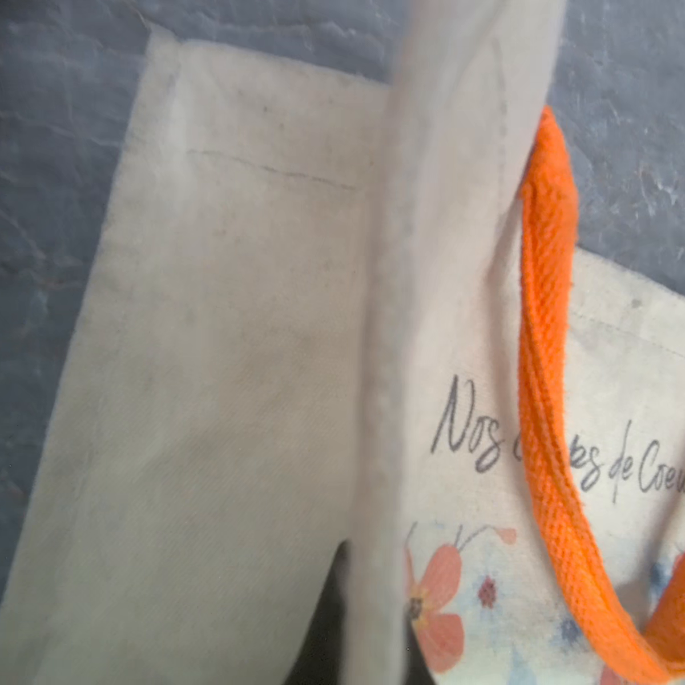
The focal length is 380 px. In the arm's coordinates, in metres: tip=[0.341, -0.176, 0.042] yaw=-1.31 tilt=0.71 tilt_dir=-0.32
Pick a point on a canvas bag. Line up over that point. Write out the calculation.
Canvas bag: at (161, 424)
Going straight down, the gripper lands at: (315, 517)
Gap right in the picture ≈ -0.047 m
Gap up in the picture ≈ 0.031 m
Picture right, in the arm's axes = (cos(yaw), sin(yaw)) = (cos(-1.31), sin(-1.31)) = (0.258, -0.966)
Picture up, in the arm's axes = (-sin(yaw), cos(yaw)) = (0.966, 0.258)
Move = gap right × picture right + gap up × picture up = -0.047 × (0.258, -0.966) + 0.031 × (0.966, 0.258) = (0.018, 0.053) m
New position = tip + move = (0.341, -0.176) + (0.018, 0.053) = (0.359, -0.123) m
Length of the move = √(0.018² + 0.053²) = 0.056 m
Lined up before moving (within 0.02 m)? 0.056 ≥ 0.02, so no
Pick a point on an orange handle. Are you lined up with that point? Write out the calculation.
Orange handle: at (652, 657)
Going straight down, the gripper lands at: (315, 517)
Gap right in the picture ≈ 0.119 m
Gap up in the picture ≈ -0.053 m
Picture right, in the arm's axes = (cos(yaw), sin(yaw)) = (cos(-1.31), sin(-1.31)) = (0.258, -0.966)
Picture up, in the arm's axes = (-sin(yaw), cos(yaw)) = (0.966, 0.258)
Move = gap right × picture right + gap up × picture up = 0.119 × (0.258, -0.966) + (-0.053) × (0.966, 0.258) = (-0.020, -0.129) m
New position = tip + move = (0.341, -0.176) + (-0.020, -0.129) = (0.321, -0.305) m
Length of the move = √((-0.020)² + (-0.129)²) = 0.131 m
Lined up (within 0.02 m)? 0.131 ≥ 0.02, so no
